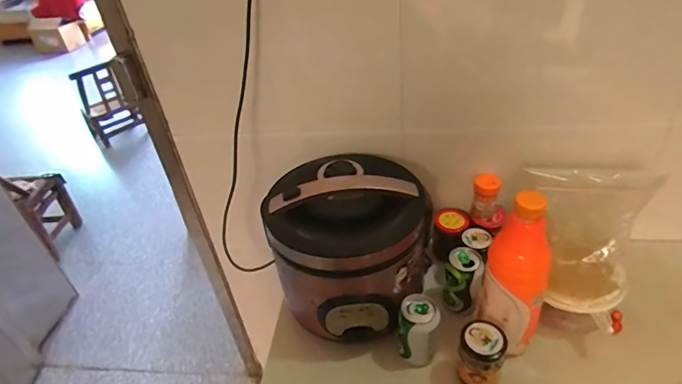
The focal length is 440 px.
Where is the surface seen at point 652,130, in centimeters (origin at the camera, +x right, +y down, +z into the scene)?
(51.6, -10.2, 73.1)

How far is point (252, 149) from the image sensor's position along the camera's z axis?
0.832 metres

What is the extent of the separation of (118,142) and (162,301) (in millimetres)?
1115

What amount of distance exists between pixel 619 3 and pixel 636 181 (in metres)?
1.976

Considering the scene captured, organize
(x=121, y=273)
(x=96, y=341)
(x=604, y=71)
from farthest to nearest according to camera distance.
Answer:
1. (x=604, y=71)
2. (x=121, y=273)
3. (x=96, y=341)

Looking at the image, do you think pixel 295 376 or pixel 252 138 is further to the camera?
pixel 252 138

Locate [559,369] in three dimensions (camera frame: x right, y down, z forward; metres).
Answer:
(0.339, 0.275, 0.686)

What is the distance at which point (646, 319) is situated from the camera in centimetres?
71.5

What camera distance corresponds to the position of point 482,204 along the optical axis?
2.699 ft

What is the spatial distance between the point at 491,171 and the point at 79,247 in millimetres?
1630

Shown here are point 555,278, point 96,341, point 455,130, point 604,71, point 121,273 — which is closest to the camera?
point 555,278

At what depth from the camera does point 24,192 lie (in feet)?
5.162

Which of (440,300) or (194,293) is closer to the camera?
(440,300)

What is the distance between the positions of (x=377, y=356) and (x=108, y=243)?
140.9cm

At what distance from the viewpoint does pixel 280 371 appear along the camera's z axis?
2.322 feet

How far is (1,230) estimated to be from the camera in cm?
131.7

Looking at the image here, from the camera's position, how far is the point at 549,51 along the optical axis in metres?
2.268

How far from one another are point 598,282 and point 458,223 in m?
0.249

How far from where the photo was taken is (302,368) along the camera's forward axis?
0.716 metres

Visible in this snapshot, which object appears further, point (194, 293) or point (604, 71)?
point (604, 71)

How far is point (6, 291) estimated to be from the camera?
4.450 ft

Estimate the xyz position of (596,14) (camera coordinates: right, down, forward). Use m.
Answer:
(1.282, -0.890, 2.217)

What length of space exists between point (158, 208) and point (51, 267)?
470mm
